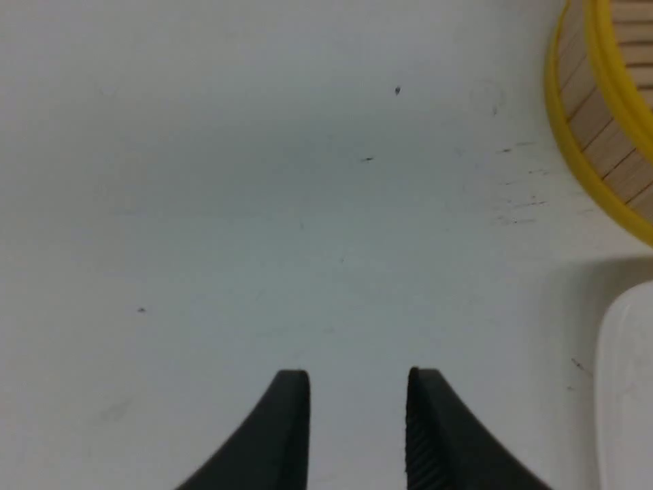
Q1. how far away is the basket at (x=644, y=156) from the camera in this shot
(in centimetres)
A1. Somewhere near 30cm.

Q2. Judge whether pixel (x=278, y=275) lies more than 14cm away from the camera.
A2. Yes

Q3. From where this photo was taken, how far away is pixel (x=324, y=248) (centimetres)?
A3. Somewhere near 33cm.

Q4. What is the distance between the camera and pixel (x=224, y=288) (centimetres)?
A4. Its depth is about 32cm.

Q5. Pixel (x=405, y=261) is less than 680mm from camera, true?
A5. Yes

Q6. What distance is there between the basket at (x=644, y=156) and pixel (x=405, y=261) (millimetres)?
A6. roughly 129mm

